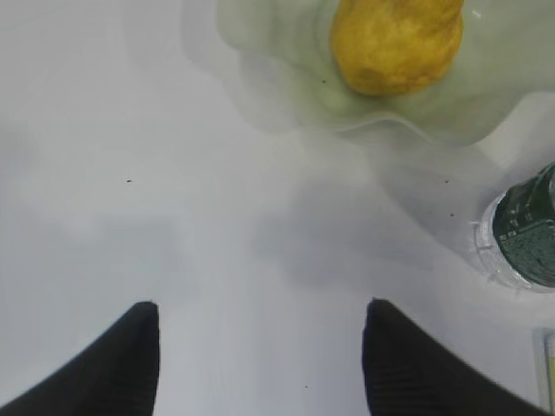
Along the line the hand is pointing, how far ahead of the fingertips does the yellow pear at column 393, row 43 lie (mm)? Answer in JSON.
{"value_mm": 169}
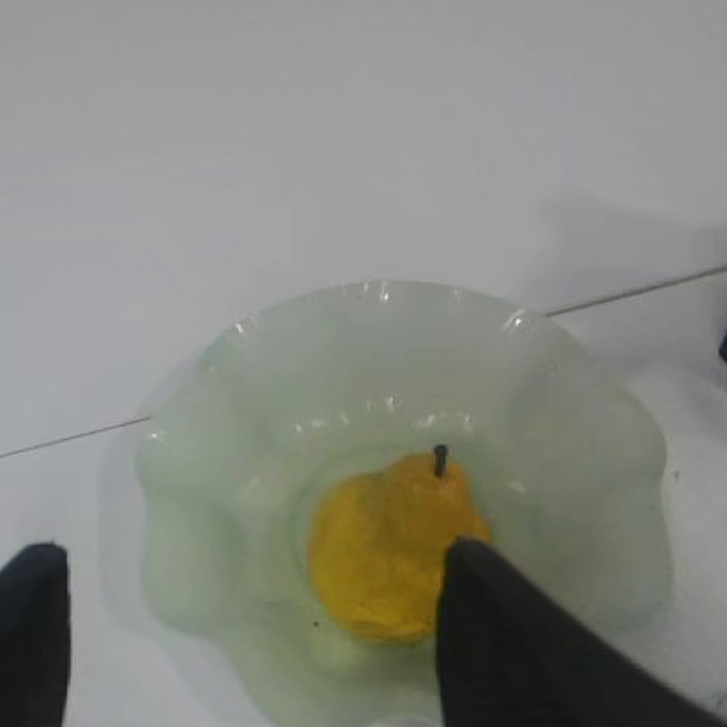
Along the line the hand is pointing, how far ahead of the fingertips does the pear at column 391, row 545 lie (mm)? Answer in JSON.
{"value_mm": 180}
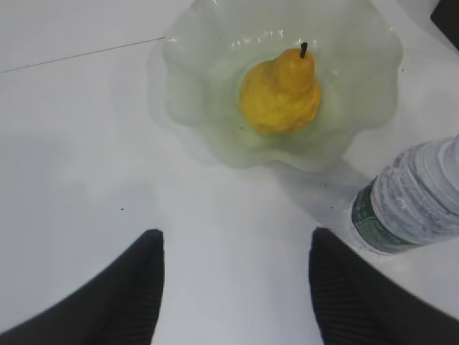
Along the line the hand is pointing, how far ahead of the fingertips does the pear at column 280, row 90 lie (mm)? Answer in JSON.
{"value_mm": 196}
